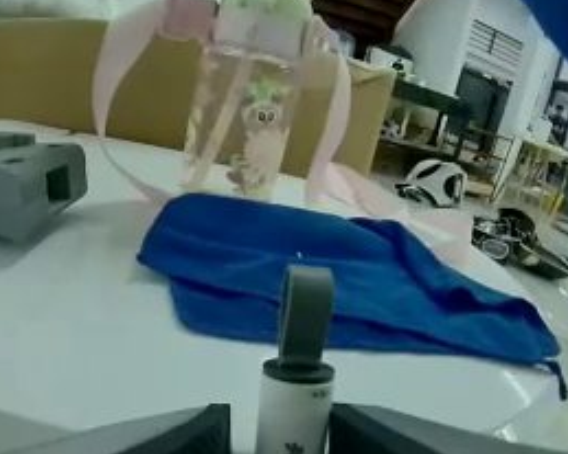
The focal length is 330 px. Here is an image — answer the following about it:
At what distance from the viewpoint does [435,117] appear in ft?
10.647

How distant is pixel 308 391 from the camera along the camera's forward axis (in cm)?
8.5

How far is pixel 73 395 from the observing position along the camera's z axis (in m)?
0.099

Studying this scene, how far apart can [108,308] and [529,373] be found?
0.240 m

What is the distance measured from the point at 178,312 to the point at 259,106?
15.5 centimetres

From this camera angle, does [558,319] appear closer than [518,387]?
No

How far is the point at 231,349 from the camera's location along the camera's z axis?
13.9 cm

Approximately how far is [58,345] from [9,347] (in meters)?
0.020

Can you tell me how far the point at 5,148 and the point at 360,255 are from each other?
10.29 inches

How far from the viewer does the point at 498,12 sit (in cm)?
334.8

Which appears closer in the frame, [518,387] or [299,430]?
[299,430]

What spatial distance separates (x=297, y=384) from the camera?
0.084 m

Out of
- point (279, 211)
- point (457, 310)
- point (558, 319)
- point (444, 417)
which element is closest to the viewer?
point (444, 417)

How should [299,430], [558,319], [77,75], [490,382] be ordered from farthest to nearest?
[558,319] → [77,75] → [490,382] → [299,430]

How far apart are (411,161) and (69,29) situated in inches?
129.06

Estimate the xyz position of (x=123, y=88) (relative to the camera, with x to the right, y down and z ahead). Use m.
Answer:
(-0.225, -0.197, 0.427)

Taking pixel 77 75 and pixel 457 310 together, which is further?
pixel 77 75

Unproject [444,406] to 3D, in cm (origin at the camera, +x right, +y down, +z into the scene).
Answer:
(7.5, 8.3, 13.3)

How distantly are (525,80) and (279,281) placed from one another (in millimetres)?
4241

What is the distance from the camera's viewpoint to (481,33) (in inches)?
139.21

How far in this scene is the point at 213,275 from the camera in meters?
0.179

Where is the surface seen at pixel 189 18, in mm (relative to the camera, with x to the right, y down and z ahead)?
(-69, -155, 221)

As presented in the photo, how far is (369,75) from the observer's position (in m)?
0.471
